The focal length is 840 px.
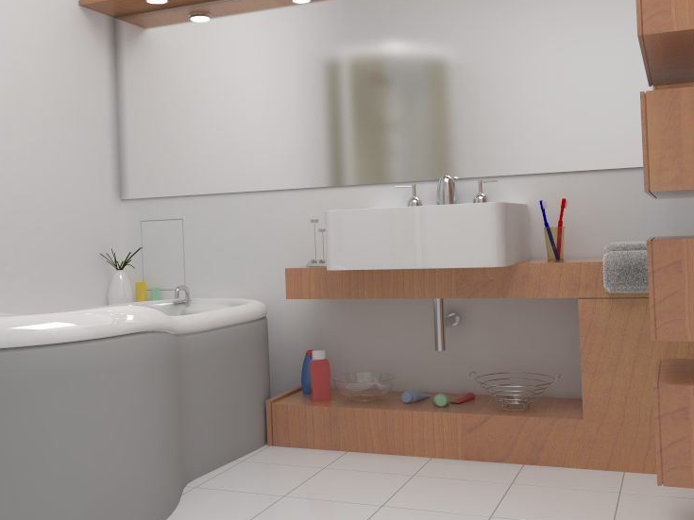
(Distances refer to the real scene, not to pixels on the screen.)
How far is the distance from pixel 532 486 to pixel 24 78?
252cm

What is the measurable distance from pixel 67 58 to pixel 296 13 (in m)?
1.04

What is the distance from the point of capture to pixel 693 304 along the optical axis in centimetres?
203

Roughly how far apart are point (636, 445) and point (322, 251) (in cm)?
148

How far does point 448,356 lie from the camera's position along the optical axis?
3460mm

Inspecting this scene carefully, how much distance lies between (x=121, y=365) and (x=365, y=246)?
40.1 inches

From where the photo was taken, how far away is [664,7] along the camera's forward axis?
6.63 ft

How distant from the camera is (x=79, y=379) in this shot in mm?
2221

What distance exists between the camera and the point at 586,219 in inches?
127

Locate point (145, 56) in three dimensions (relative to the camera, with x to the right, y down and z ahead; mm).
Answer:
(-958, -971, 3917)

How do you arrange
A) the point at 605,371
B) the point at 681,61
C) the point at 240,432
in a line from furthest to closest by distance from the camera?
the point at 240,432, the point at 605,371, the point at 681,61

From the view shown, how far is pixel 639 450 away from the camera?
9.41ft

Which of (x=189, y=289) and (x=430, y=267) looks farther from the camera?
(x=189, y=289)

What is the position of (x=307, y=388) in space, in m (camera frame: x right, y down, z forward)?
(-0.17, 0.54, 3.52)

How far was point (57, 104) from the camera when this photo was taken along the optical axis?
3589 mm

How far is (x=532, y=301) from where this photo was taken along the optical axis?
10.9ft

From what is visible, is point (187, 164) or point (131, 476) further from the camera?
point (187, 164)

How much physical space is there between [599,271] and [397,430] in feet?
3.10

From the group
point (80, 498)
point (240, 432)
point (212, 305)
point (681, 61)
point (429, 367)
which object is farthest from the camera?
point (212, 305)

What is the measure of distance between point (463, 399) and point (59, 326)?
1.66 meters

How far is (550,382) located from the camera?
3.06 m

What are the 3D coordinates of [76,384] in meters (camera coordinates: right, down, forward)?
(-0.72, 0.33, 2.21)

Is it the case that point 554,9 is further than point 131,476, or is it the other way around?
point 554,9
